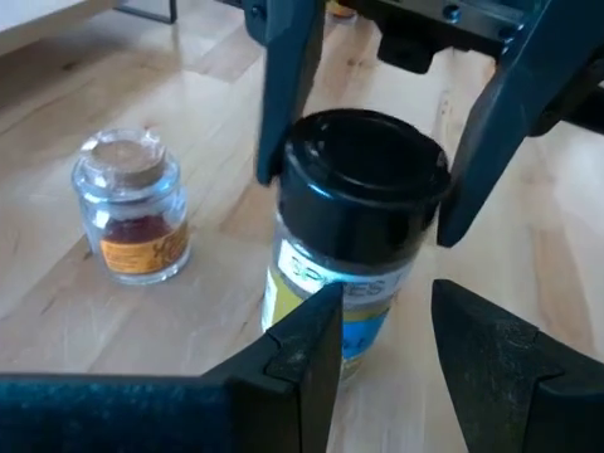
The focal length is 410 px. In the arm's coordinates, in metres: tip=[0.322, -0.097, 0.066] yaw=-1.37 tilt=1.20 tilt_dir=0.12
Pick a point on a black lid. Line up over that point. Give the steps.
Black lid: pixel (364, 180)
Spot straight below the gripper: (384, 300)
Gap right in the picture ≈ -0.012 m
Gap up in the picture ≈ 0.011 m
Picture right, in the arm's axes = (cos(yaw), sin(yaw)) = (cos(-1.37), sin(-1.37)) = (0.199, -0.980)
Picture up, in the arm's axes = (-sin(yaw), cos(yaw)) = (0.980, 0.199)
Move = gap right × picture right + gap up × picture up = -0.012 × (0.199, -0.980) + 0.011 × (0.980, 0.199) = (0.008, 0.014) m
Goal = tip + move = (0.322, -0.097) + (0.008, 0.014) = (0.330, -0.083) m
Length of the move = √(0.008² + 0.014²) = 0.016 m
Lined up to begin with (within 0.02 m)? 0.016 < 0.02, so yes
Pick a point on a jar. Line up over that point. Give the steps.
Jar: pixel (130, 189)
Spot straight below the gripper: (384, 300)
Gap right in the picture ≈ -0.089 m
Gap up in the picture ≈ 0.054 m
Picture right, in the arm's axes = (cos(yaw), sin(yaw)) = (cos(-1.37), sin(-1.37)) = (0.199, -0.980)
Picture up, in the arm's axes = (-sin(yaw), cos(yaw)) = (0.980, 0.199)
Move = gap right × picture right + gap up × picture up = -0.089 × (0.199, -0.980) + 0.054 × (0.980, 0.199) = (0.035, 0.098) m
Goal = tip + move = (0.322, -0.097) + (0.035, 0.098) = (0.357, 0.001) m
Length of the move = √(0.035² + 0.098²) = 0.104 m
Lined up to begin with (within 0.02 m)? 0.104 ≥ 0.02, so no
